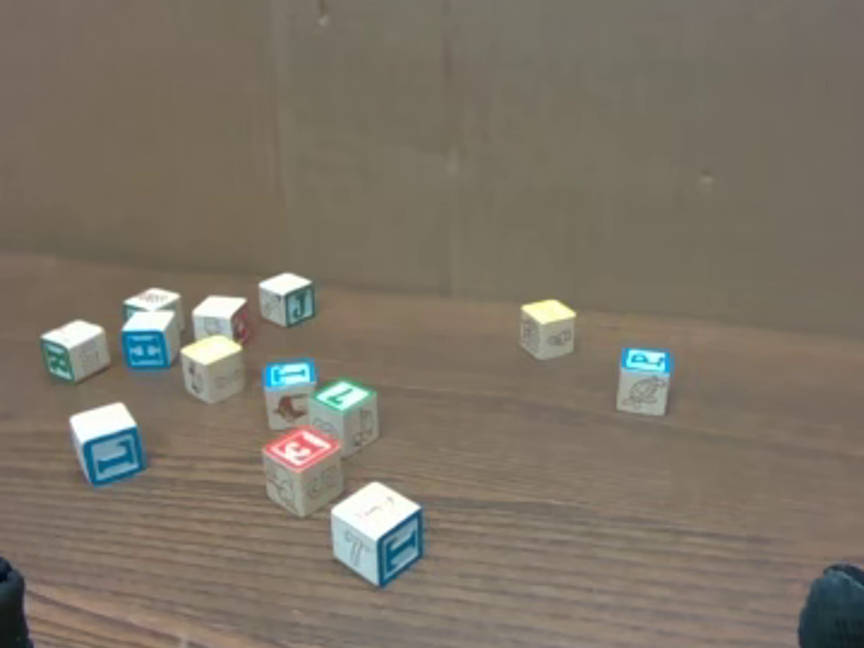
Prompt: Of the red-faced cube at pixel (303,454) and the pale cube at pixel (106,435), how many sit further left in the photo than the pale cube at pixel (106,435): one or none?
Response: none

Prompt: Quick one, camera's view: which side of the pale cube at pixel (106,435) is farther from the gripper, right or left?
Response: left

